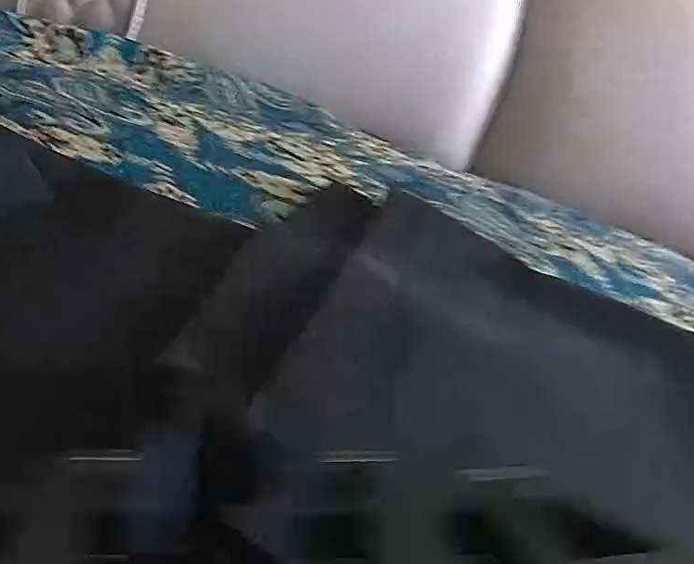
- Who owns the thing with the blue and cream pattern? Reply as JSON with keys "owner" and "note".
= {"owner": null, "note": "can't tell from the photo"}
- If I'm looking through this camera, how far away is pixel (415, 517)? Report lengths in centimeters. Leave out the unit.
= 8.6
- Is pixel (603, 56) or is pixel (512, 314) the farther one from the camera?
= pixel (603, 56)
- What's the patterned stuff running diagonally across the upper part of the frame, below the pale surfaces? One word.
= fabric
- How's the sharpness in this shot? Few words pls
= soft, with blur near the bottom
